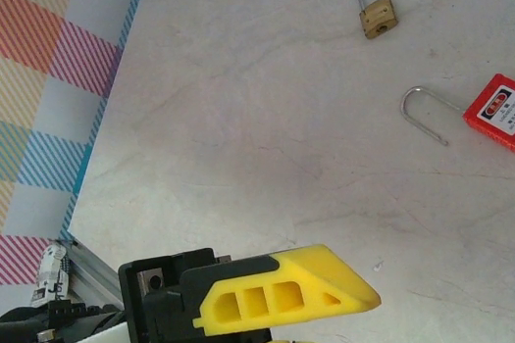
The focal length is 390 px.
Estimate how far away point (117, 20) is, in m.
0.63
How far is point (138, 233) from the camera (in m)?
0.53
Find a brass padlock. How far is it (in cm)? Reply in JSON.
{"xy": [379, 20], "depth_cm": 34.5}
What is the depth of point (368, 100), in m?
0.35
